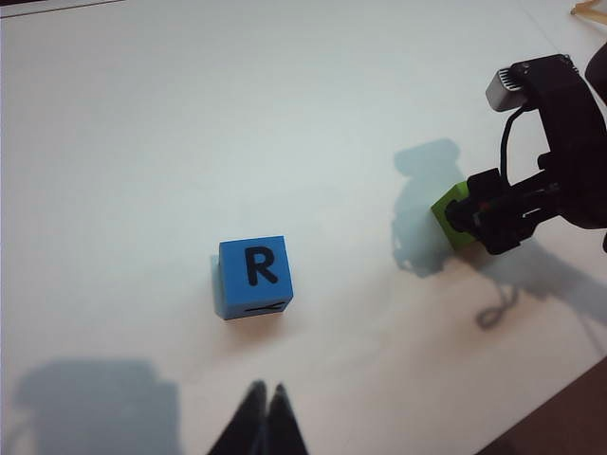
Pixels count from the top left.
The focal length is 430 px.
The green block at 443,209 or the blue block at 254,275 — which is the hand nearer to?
The blue block.
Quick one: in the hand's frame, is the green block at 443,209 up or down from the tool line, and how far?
Down: 11.1 cm.
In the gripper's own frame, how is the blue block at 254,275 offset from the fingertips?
Left: 3.6 cm, down: 11.1 cm, forward: 20.4 cm.
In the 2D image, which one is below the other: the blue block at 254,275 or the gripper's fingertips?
The gripper's fingertips.
